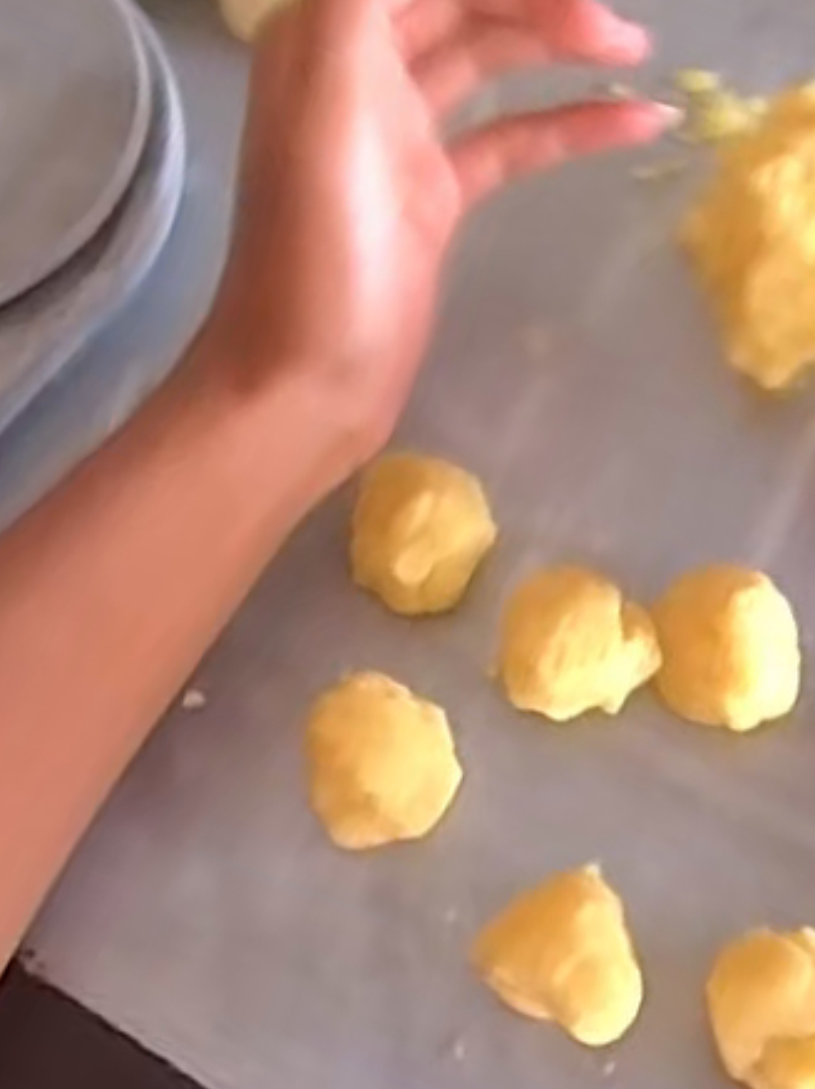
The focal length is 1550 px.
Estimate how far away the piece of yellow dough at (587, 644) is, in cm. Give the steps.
Endpoints: (496, 652), (659, 653)
True size ≈ 3.9 cm
Size in the image = √((659 − 496)² + (653 − 652)²) = 163 px
Depth = focal length × true size ÷ size in the image = 1550 × 3.9 ÷ 163 = 37.1 cm
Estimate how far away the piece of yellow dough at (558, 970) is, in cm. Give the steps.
Endpoints: (512, 899), (634, 1022)
True size ≈ 3.7 cm
Size in the image = √((634 − 512)² + (1022 − 899)²) = 173 px
Depth = focal length × true size ÷ size in the image = 1550 × 3.7 ÷ 173 = 33.2 cm
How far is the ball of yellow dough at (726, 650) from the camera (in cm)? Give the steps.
Endpoints: (727, 565), (727, 733)
True size ≈ 4.0 cm
Size in the image = 733 − 565 = 168 px
Depth = focal length × true size ÷ size in the image = 1550 × 4.0 ÷ 168 = 36.9 cm
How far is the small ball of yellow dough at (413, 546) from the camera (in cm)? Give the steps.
Endpoints: (420, 454), (420, 619)
True size ≈ 4.1 cm
Size in the image = 619 − 454 = 165 px
Depth = focal length × true size ÷ size in the image = 1550 × 4.1 ÷ 165 = 38.5 cm
